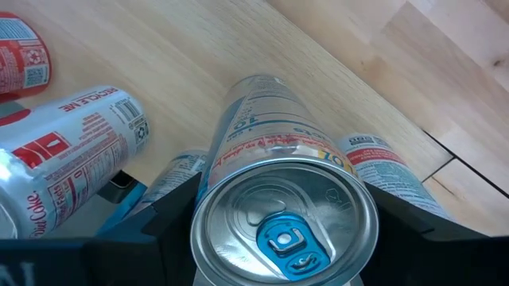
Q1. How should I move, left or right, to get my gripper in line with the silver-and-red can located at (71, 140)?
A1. left

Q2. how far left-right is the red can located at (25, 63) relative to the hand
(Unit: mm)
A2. 175 to the left

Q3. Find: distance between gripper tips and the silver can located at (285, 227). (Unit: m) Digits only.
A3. 0.040

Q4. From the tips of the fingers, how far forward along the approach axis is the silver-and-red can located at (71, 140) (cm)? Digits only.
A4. 3.9

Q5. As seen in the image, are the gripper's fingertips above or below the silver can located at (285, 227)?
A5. above

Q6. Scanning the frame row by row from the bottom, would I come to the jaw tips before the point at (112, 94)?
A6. yes

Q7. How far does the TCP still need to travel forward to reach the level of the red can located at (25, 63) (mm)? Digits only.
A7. 98

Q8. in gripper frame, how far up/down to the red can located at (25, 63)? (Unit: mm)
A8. 45 up

